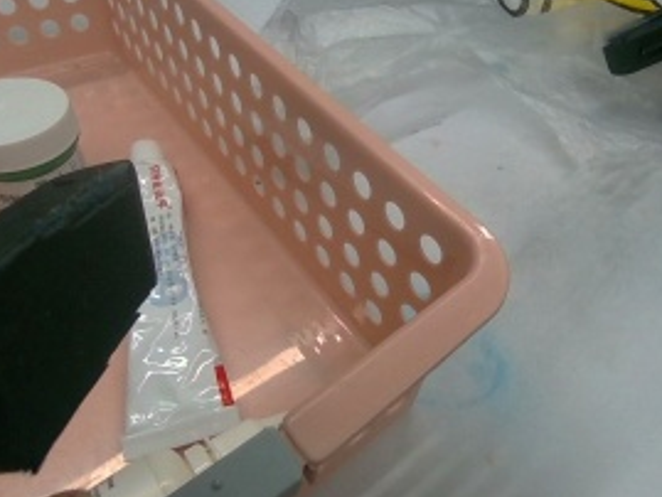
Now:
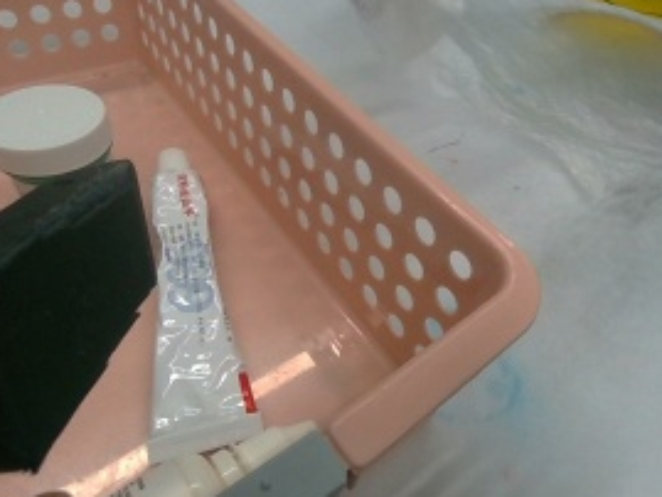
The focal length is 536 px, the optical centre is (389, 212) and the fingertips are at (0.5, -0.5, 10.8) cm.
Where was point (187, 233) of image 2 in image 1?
[160, 226]
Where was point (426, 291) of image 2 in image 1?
[400, 277]
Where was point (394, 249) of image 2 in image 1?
[367, 235]
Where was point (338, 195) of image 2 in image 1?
[310, 182]
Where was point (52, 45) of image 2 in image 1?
[20, 37]
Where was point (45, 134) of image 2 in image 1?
[6, 129]
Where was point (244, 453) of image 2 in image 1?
[217, 448]
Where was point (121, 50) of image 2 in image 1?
[93, 40]
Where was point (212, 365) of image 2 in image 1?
[188, 358]
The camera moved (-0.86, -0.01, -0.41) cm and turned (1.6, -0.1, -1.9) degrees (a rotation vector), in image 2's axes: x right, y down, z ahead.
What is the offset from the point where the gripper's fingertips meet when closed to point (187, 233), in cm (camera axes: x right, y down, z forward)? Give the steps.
Same point in image 1: (160, 226)
Lens distortion: small
Without the rotation = (160, 226) rotated by (-1.6, 0.1, 1.9) degrees = (160, 233)
Disparity in x = 160 - 187 = -27 px
Pixels from centre = 160 - 389 = -229 px
Depth = (focal length * move right - pixels from centre * move ahead) / disparity = (536 * (-0.86) - (-229) * (-0.41)) / (-27) = (-460.96 - 93.89) / (-27) = -554.85 / (-27) = 20.6 cm
Right of the camera = (x - centre x) * depth / focal length = (187 - 389) * 20.6 / 536 = -7.8 cm
Down from the camera = (y - centre y) * depth / focal length = (233 - 212) * 20.6 / 536 = 0.8 cm
From the fingertips = (right, down, depth) - fingertips = (-7.8, 0.8, 20.6) - (0.5, -0.5, 10.8) = (-8.3, 1.3, 9.8) cm
Between the fingers? no
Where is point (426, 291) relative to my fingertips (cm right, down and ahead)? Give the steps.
Same point in image 1: (400, 277)
Lens distortion: small
Without the rotation = (400, 277) rotated by (-1.6, 0.1, 1.9) degrees = (399, 293)
Disparity in x = 399 - 426 = -27 px
Pixels from centre = 399 - 389 = 10 px
Depth = (focal length * move right - pixels from centre * move ahead) / disparity = (536 * (-0.86) - 10 * (-0.41)) / (-27) = (-460.96 - (-4.1)) / (-27) = -456.86 / (-27) = 16.9 cm
Right of the camera = (x - centre x) * depth / focal length = (426 - 389) * 16.9 / 536 = 1.2 cm
Down from the camera = (y - centre y) * depth / focal length = (291 - 212) * 16.9 / 536 = 2.5 cm
From the fingertips = (right, down, depth) - fingertips = (1.2, 2.5, 16.9) - (0.5, -0.5, 10.8) = (0.7, 3.0, 6.1) cm
Between the fingers? no
